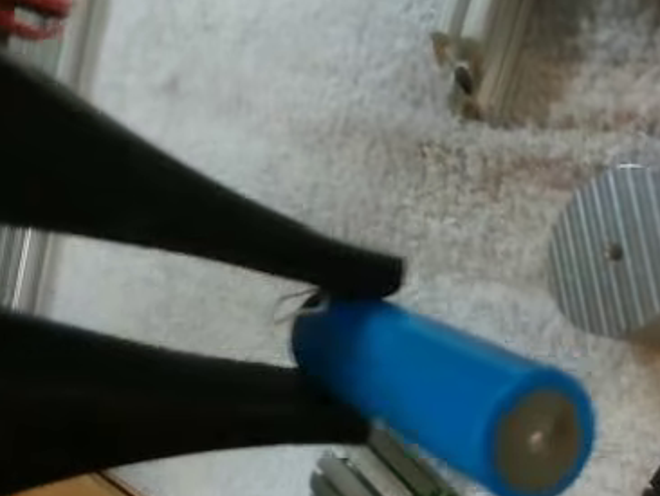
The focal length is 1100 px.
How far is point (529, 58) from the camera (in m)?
0.380
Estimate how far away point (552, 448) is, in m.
0.144
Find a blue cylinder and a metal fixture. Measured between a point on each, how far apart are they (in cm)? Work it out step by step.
Blue cylinder: pixel (504, 417), depth ≈ 13.9 cm
Metal fixture: pixel (648, 249), depth ≈ 30.5 cm
Gap in the image plane ≈ 6.9 cm
Depth gap = 30.5 − 13.9 = 16.6 cm
Total distance = √(gap in the image plane² + depth gap²) = √(6.9² + 16.6²) = 18.0 cm
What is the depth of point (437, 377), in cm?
14.9
